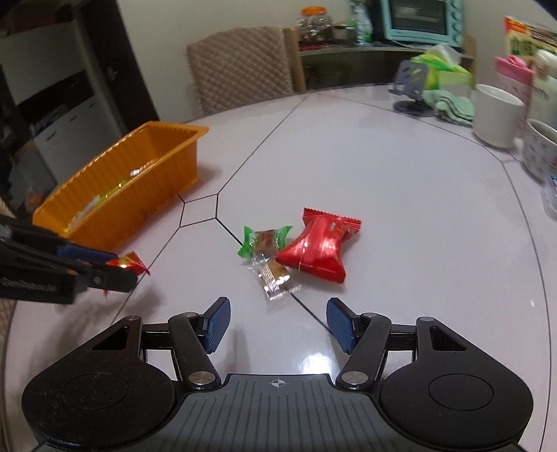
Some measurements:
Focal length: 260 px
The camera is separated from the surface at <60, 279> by 103 mm.
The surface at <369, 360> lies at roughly 65 mm from the camera.
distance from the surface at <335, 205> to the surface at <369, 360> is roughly 205 mm
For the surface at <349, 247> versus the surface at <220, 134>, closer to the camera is the surface at <349, 247>.
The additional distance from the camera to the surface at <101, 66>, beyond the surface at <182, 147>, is 1664 mm.
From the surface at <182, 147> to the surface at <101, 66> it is 3129 mm.
